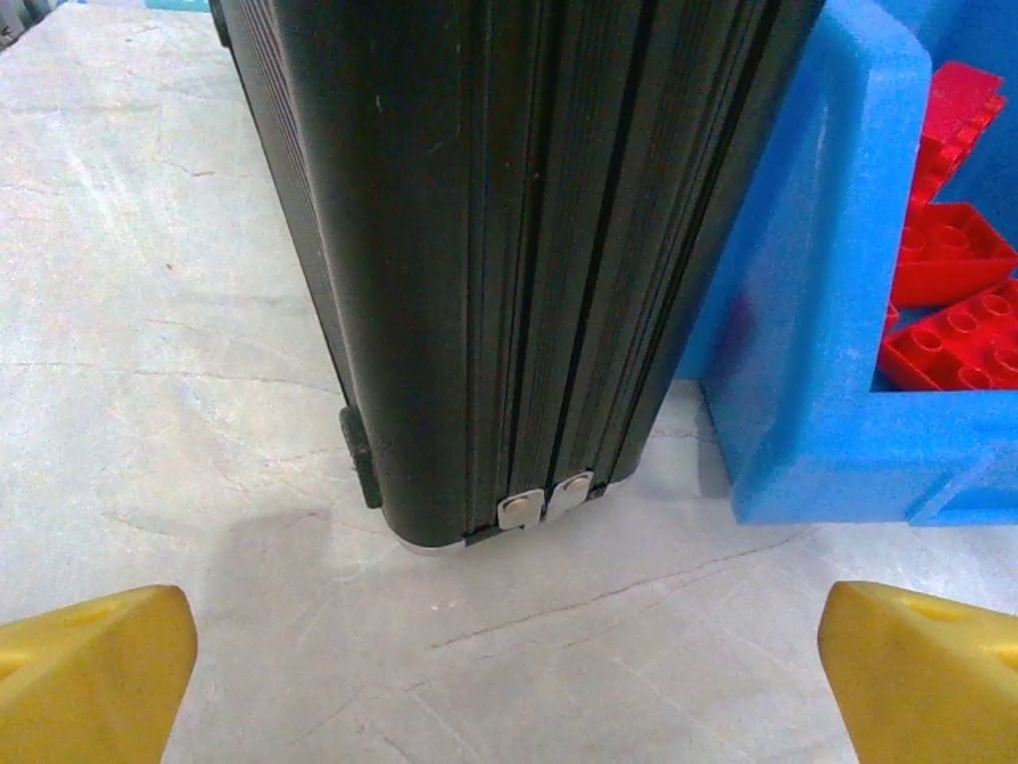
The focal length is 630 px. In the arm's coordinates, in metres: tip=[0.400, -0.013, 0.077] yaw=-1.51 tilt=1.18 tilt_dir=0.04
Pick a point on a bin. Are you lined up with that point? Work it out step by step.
Bin: at (796, 319)
Where the gripper would land, going straight down: (487, 719)
Offset right in the image ≈ 0.056 m
Offset up in the image ≈ 0.055 m
Image right, in the arm's axes = (cos(yaw), sin(yaw)) = (cos(-1.51), sin(-1.51)) = (0.061, -0.998)
Image up, in the arm's axes = (-sin(yaw), cos(yaw)) = (0.998, 0.061)
Move = offset right * image right + offset up * image up = 0.056 * (0.061, -0.998) + 0.055 * (0.998, 0.061) = (0.058, -0.053) m
New position = tip + move = (0.400, -0.013) + (0.058, -0.053) = (0.458, -0.066) m
Distance to move = sqrt(0.058^2 + (-0.053)^2) = 0.079 m
Lined up (within 0.02 m)? 0.079 >= 0.02, so no
